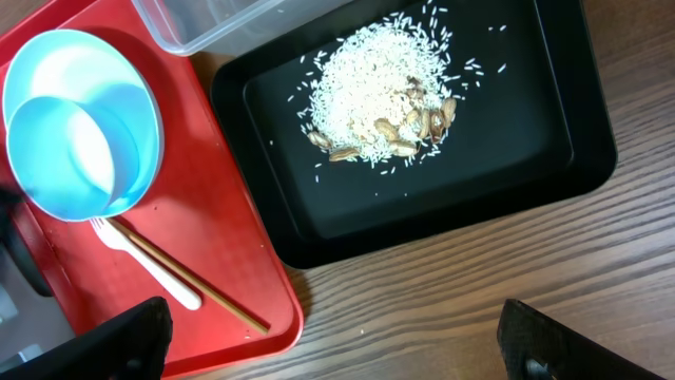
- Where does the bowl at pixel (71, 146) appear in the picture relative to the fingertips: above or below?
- Above.
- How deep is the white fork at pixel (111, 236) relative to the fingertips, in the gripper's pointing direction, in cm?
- 24.2 cm.
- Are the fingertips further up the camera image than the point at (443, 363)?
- Yes.
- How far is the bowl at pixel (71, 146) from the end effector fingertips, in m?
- 0.398 m.
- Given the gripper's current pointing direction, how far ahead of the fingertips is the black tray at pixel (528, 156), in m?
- 0.192 m.
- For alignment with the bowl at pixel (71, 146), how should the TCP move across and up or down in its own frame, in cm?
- Left 28.4 cm, down 3.8 cm.
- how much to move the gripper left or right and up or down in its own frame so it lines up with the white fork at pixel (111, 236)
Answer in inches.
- Left 9.7 in, down 5.1 in.
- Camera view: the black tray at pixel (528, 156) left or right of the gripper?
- Right.
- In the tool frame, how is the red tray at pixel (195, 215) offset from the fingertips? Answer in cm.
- Left 14.6 cm, down 10.2 cm, forward 24.0 cm.
